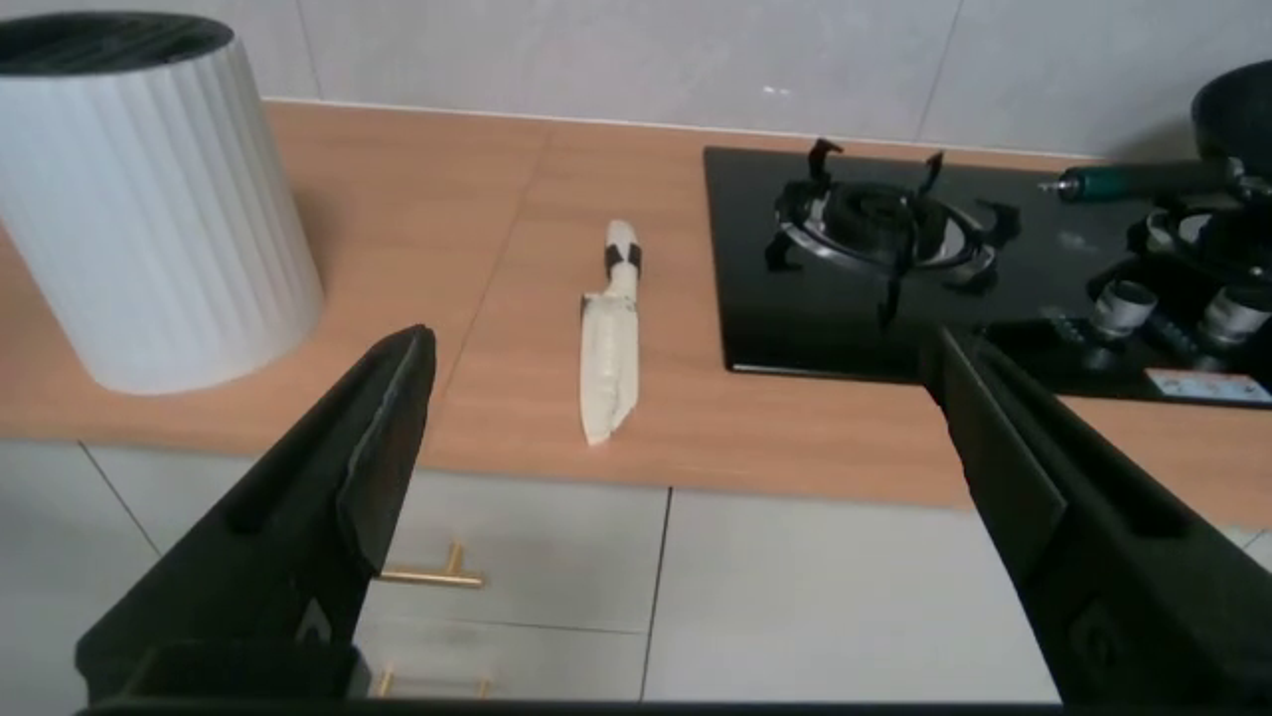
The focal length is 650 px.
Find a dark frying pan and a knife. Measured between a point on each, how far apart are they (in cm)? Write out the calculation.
Dark frying pan: at (1235, 100), depth ≈ 61.8 cm
Knife: at (611, 327), depth ≈ 49.4 cm
Offset in the image plane ≈ 63.3 cm
Depth offset = 61.8 − 49.4 = 12.4 cm
Distance = √(offset in the image plane² + depth offset²) = √(63.3² + 12.4²) = 64.5 cm
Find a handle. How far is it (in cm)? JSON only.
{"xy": [452, 575], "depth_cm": 48.6}
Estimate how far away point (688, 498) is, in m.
0.445
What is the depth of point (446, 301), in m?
0.527
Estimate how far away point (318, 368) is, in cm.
45.4
